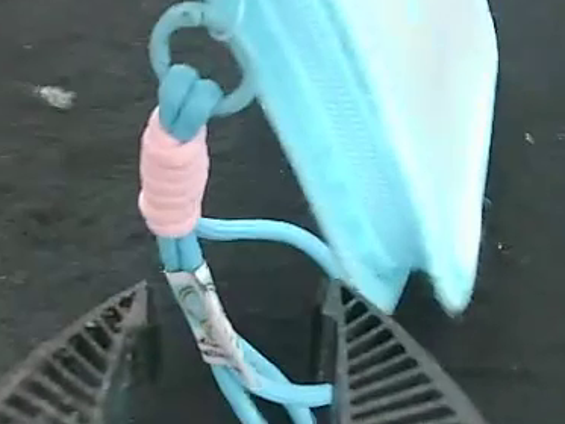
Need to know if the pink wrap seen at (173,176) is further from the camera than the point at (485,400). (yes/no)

No.

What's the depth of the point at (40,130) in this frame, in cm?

24.7

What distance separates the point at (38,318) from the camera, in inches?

8.3

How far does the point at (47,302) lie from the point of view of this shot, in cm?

21.3

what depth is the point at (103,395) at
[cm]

9.8

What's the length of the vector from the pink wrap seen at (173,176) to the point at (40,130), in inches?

6.0

